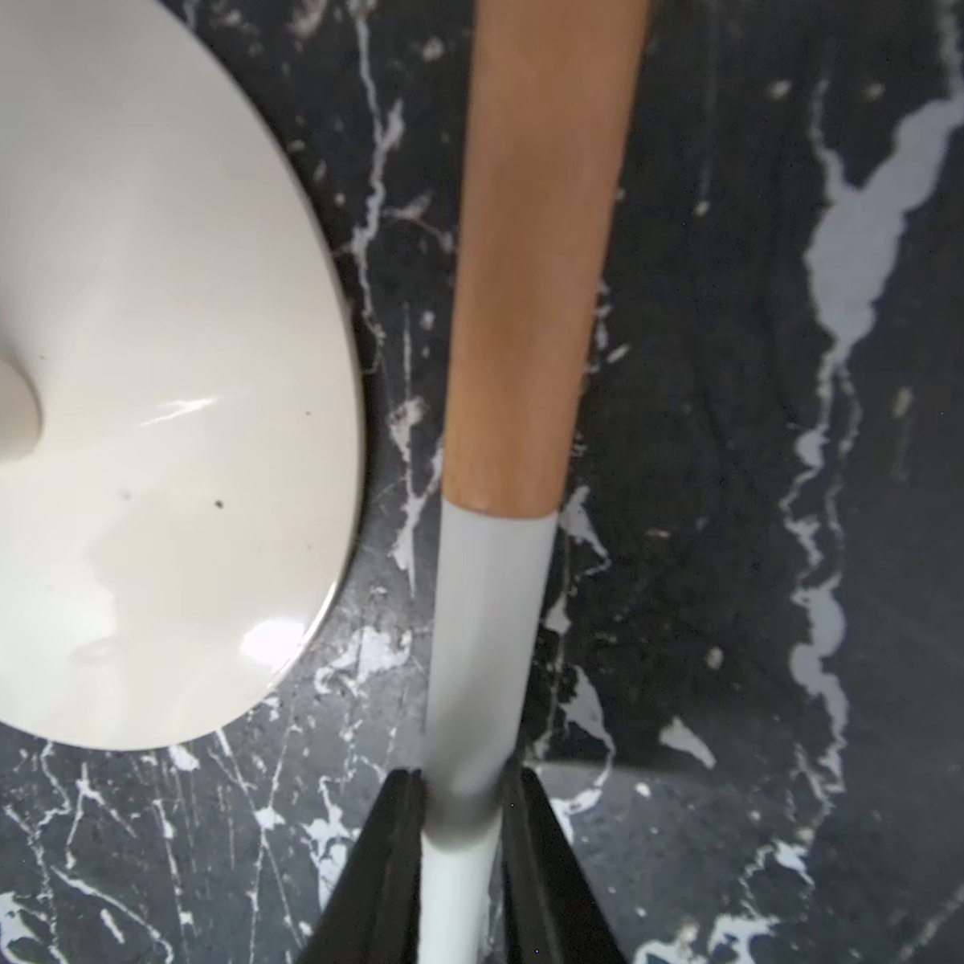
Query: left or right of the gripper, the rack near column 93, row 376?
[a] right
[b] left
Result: [b] left
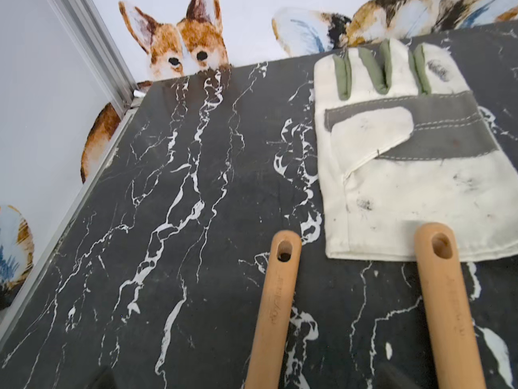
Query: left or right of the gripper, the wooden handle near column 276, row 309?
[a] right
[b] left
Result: [a] right
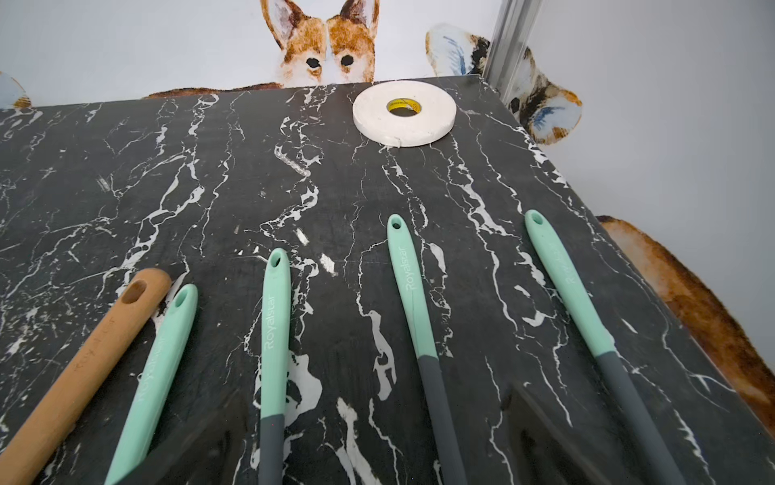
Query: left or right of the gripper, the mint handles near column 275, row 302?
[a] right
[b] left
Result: [b] left
